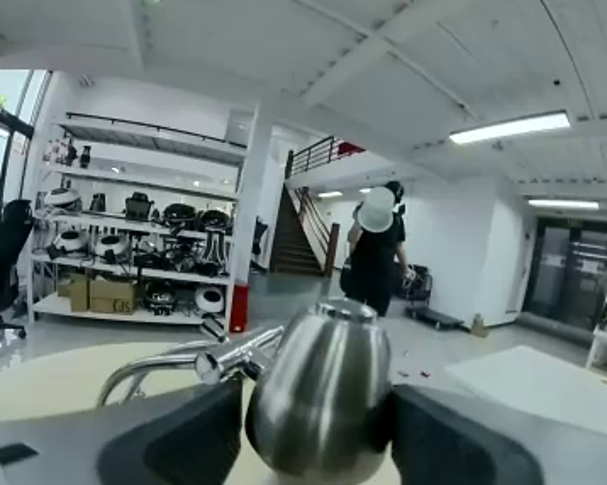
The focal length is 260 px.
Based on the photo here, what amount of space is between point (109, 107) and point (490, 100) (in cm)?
889.9

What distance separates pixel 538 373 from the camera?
75.0cm

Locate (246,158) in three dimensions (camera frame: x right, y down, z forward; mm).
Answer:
(-634, -935, 2755)

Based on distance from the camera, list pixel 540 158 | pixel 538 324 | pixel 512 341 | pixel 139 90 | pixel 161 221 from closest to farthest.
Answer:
pixel 161 221 → pixel 540 158 → pixel 512 341 → pixel 538 324 → pixel 139 90

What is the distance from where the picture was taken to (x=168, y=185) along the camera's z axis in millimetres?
2333

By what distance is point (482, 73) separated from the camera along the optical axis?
70.63 inches

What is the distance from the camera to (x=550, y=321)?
13.365 ft

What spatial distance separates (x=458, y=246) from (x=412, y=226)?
1.181 m

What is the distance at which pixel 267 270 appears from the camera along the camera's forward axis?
17.410 ft

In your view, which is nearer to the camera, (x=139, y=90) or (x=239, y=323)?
(x=239, y=323)

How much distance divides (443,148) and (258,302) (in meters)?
3.605

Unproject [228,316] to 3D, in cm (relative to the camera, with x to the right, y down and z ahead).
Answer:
(-78.5, 75.3, 251.0)

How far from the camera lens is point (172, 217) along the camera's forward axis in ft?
7.287

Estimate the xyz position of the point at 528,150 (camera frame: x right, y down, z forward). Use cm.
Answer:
(303.1, -132.7, 265.6)

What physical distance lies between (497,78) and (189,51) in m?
3.083

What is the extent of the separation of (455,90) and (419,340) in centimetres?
312.4

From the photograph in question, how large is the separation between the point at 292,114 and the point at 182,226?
195.4 centimetres

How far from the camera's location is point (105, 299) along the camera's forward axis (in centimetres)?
199.6

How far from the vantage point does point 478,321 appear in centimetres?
366.5

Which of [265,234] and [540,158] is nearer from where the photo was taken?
[540,158]

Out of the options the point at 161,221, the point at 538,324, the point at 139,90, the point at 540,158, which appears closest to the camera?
the point at 161,221

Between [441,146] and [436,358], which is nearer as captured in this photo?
[436,358]

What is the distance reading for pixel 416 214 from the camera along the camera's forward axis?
16.906 feet
